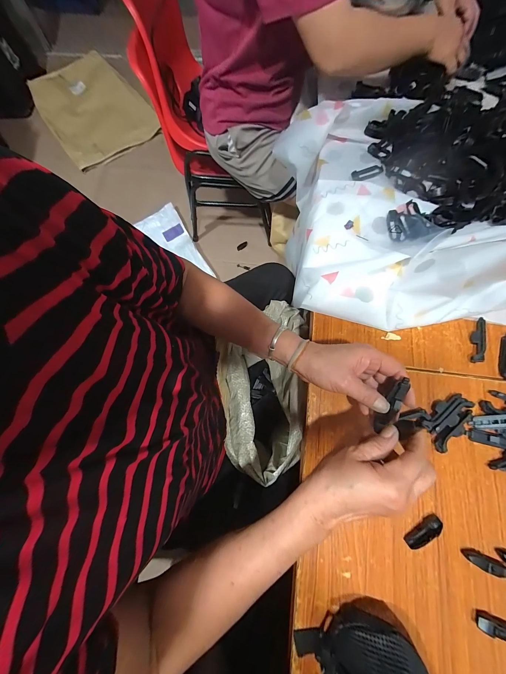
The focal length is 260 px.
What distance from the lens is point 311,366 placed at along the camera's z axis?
0.314 metres

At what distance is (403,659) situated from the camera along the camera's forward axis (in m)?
0.267

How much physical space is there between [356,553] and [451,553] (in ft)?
0.400

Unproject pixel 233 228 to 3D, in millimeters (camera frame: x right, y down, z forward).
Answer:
(-87, -489, 1158)

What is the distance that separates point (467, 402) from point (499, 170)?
0.410 m

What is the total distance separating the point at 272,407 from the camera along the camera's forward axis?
65.2 cm

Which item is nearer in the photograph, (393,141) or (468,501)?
(468,501)

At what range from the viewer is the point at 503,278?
1.228 ft

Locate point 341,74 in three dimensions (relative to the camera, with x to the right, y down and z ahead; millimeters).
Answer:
(174, -515, 503)

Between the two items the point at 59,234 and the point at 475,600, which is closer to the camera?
the point at 59,234

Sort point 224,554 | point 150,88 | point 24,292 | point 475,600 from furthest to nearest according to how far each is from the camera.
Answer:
1. point 150,88
2. point 475,600
3. point 224,554
4. point 24,292

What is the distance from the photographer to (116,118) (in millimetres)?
1317

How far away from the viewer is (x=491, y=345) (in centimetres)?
41.0

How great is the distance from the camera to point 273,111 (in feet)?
2.043

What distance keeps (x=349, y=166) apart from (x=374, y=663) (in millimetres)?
707

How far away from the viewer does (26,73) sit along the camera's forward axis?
1281 millimetres

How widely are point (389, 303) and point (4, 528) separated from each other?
46.9 centimetres

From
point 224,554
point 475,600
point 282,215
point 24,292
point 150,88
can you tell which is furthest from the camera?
point 282,215

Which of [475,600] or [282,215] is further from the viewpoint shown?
[282,215]

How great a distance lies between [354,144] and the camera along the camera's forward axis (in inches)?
20.59

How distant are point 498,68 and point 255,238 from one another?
31.06 inches

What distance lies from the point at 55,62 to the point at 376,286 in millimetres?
2142

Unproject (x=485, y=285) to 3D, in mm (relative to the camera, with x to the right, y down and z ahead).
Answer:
(350, -77, 386)
